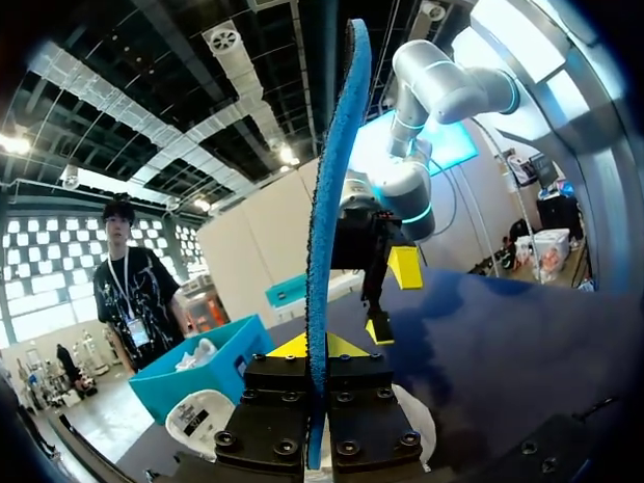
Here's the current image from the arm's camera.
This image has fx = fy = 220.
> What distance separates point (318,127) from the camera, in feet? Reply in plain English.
About 22.7ft from the camera.
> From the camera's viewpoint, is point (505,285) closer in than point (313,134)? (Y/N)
Y
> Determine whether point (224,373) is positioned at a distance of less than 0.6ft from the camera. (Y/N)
N
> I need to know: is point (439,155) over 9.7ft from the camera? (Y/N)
N
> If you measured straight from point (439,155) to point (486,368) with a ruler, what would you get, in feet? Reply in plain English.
It comes to 5.5ft.
